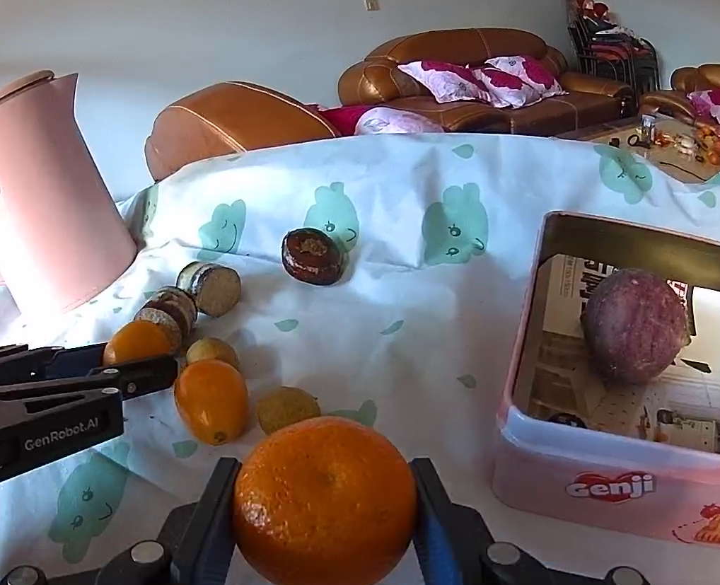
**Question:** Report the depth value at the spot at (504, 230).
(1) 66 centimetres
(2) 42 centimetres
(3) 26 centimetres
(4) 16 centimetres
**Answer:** 3

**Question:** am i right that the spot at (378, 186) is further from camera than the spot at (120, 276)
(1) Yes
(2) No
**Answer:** 2

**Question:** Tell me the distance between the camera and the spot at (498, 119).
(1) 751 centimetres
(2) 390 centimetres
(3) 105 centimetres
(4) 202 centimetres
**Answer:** 4

